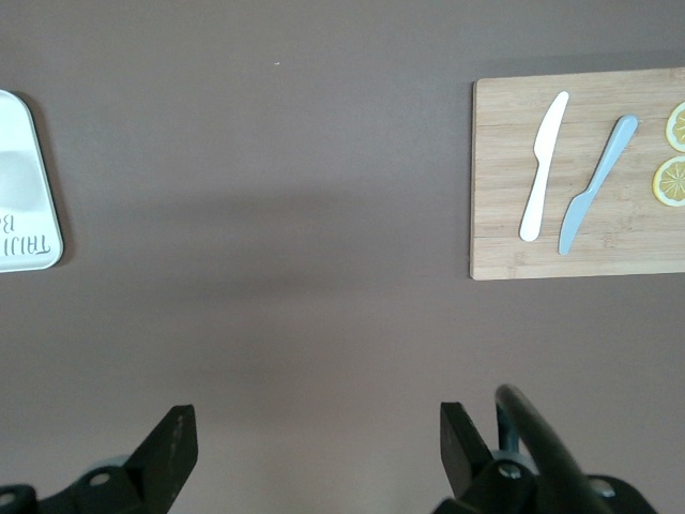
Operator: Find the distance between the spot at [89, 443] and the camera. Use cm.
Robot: 60.4
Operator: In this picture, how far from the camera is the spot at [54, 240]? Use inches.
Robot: 21.0
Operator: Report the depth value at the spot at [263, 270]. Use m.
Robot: 0.537
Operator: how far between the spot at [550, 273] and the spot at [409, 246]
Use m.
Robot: 0.179
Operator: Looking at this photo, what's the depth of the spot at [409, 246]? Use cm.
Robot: 52.5
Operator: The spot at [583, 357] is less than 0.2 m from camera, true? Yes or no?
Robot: no
